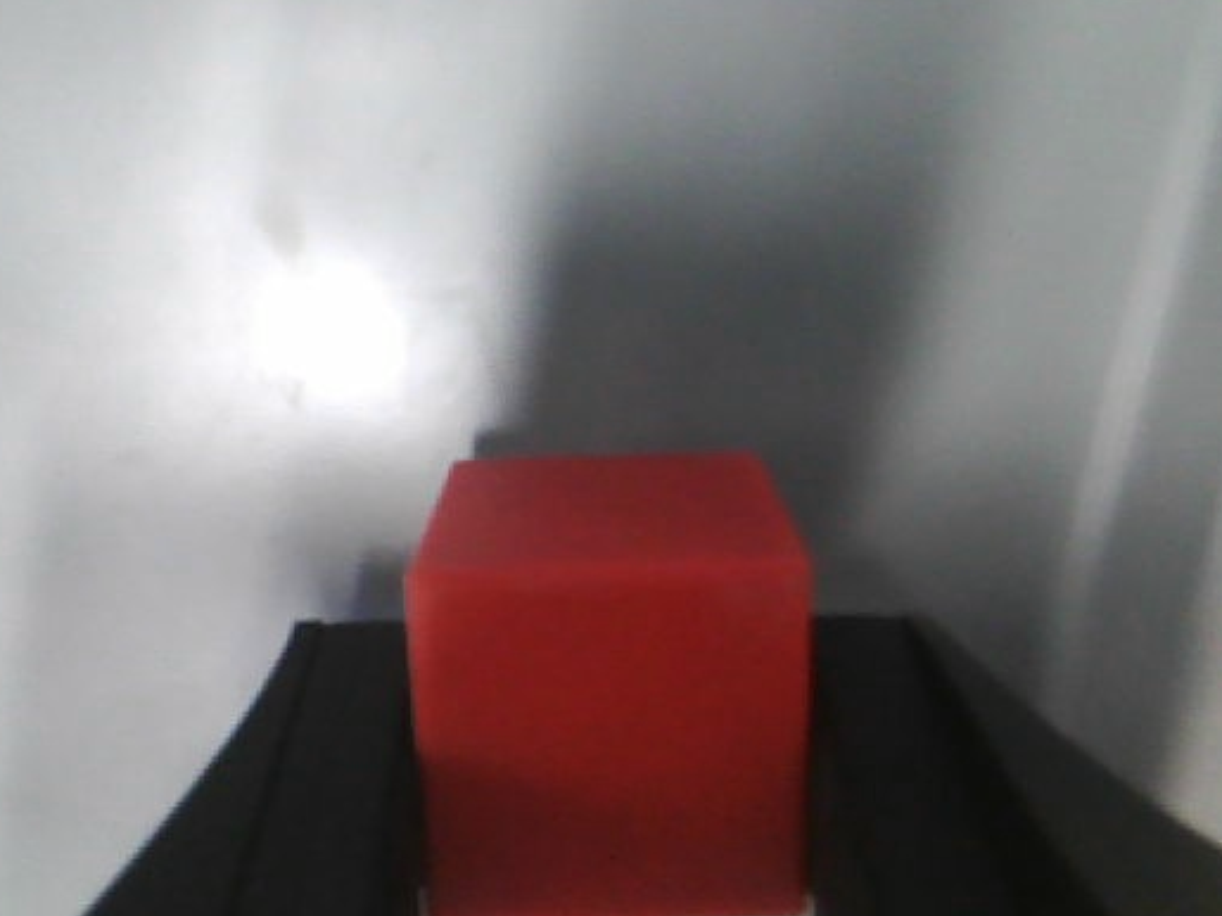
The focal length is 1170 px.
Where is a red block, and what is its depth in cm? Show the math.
Position in the image: (613, 606)
Edges: (414, 694), (808, 684)
Size in pixels = sqrt((808 - 414)^2 + (694 - 684)^2) = 394 px
Actual size: about 3.3 cm
Distance from the camera = focal length * actual size / size in pixels = 1170 * 3.3 / 394 = 9.8 cm
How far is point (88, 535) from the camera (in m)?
0.145
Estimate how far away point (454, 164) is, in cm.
13.8
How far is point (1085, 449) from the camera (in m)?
0.147
